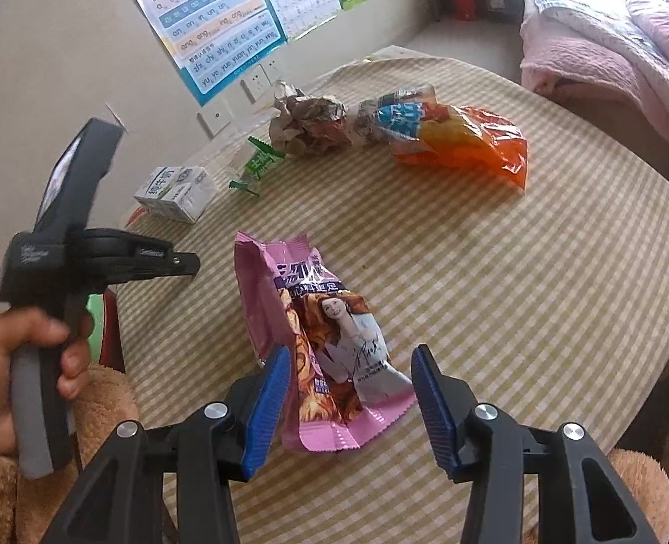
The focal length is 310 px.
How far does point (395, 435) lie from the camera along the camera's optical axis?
0.511 ft

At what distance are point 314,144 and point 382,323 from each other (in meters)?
0.187

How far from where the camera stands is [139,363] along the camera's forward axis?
0.237 m

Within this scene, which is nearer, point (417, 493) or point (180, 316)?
point (417, 493)

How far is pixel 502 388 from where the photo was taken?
150mm

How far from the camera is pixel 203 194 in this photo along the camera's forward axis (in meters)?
0.311

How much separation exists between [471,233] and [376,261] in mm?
72

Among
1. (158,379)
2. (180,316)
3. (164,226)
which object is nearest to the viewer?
(158,379)

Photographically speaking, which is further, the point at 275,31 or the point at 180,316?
the point at 275,31

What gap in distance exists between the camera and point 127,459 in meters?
0.051

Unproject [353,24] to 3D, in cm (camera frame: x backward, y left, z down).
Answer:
(-101.6, -6.5, -106.4)

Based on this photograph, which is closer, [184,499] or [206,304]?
[184,499]

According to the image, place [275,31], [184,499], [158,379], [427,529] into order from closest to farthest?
[184,499] → [427,529] → [158,379] → [275,31]

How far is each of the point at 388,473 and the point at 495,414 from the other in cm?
11.5

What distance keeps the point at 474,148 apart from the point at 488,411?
8.08 inches

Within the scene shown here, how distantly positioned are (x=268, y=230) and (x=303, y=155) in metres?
0.097

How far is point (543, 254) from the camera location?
0.180 metres

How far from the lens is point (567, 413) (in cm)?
12.6

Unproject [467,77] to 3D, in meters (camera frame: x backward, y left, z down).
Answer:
(-0.309, -0.165, -0.247)

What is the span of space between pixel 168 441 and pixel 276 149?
0.881ft

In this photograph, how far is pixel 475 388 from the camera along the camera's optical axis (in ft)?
0.509

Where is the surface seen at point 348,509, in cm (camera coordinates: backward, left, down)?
(-14.0, -0.6, 13.6)

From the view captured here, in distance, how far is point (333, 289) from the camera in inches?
6.93
